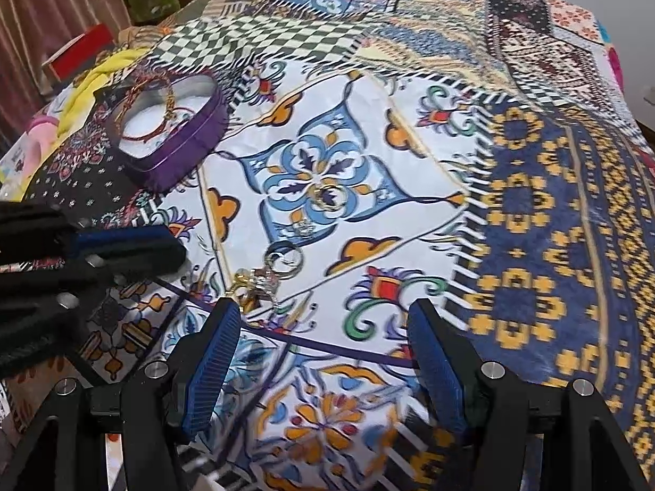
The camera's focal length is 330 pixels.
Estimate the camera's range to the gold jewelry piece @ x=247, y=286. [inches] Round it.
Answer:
Roughly 7 in.
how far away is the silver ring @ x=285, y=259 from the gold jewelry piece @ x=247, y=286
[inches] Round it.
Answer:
Roughly 1 in.
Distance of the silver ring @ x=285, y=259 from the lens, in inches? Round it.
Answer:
Roughly 7 in.
